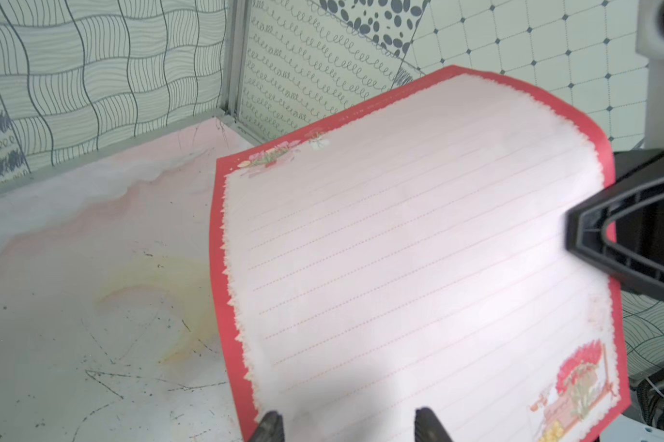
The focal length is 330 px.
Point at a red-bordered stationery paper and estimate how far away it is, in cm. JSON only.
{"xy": [419, 272], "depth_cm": 12.2}
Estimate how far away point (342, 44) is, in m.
0.580
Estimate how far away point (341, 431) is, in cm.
11.5
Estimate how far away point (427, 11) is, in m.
0.492
